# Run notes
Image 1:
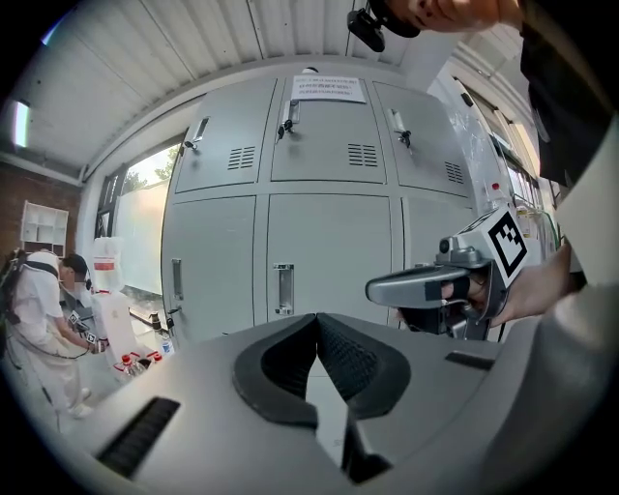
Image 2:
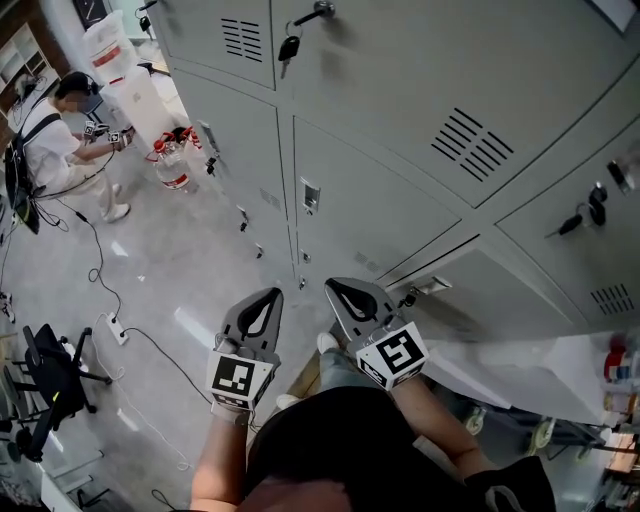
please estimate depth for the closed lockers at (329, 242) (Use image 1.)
288 mm
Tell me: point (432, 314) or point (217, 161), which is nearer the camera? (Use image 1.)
point (432, 314)
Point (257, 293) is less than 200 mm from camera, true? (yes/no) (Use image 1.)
no
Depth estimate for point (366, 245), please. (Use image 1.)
286 mm
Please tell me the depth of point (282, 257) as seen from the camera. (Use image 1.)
289 mm
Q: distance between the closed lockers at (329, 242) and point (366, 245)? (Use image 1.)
75 mm
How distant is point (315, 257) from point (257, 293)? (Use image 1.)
142 mm
